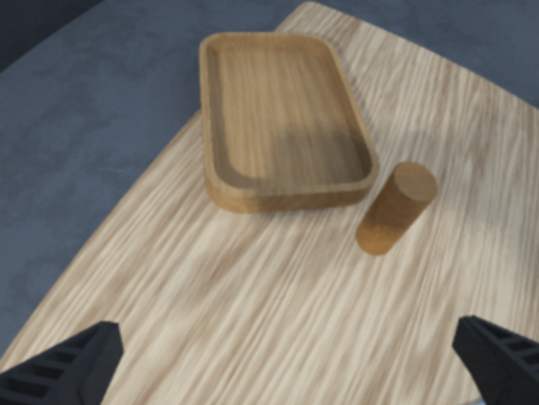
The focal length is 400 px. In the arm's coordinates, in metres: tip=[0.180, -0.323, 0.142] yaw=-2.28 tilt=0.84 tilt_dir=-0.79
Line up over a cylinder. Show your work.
Cylinder: at (396, 207)
Where the gripper would land, going straight down: (255, 382)
Offset right in the picture ≈ 0.071 m
Offset up in the picture ≈ 0.083 m
Picture right, in the arm's axes = (cos(yaw), sin(yaw)) = (cos(-2.28), sin(-2.28)) = (-0.651, -0.759)
Picture up, in the arm's axes = (-sin(yaw), cos(yaw)) = (0.759, -0.651)
Move = offset right × picture right + offset up × picture up = 0.071 × (-0.651, -0.759) + 0.083 × (0.759, -0.651) = (0.017, -0.108) m
New position = tip + move = (0.180, -0.323) + (0.017, -0.108) = (0.197, -0.431) m
Length of the move = √(0.017² + (-0.108)²) = 0.109 m
Lined up before the move (within 0.02 m)? 0.109 ≥ 0.02, so no
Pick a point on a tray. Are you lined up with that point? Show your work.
Tray: at (281, 124)
Where the gripper would land, going straight down: (255, 382)
Offset right in the picture ≈ 0.019 m
Offset up in the picture ≈ 0.186 m
Picture right, in the arm's axes = (cos(yaw), sin(yaw)) = (cos(-2.28), sin(-2.28)) = (-0.651, -0.759)
Picture up, in the arm's axes = (-sin(yaw), cos(yaw)) = (0.759, -0.651)
Move = offset right × picture right + offset up × picture up = 0.019 × (-0.651, -0.759) + 0.186 × (0.759, -0.651) = (0.129, -0.136) m
New position = tip + move = (0.180, -0.323) + (0.129, -0.136) = (0.309, -0.459) m
Length of the move = √(0.129² + (-0.136)²) = 0.187 m
Lined up (within 0.02 m)? 0.187 ≥ 0.02, so no
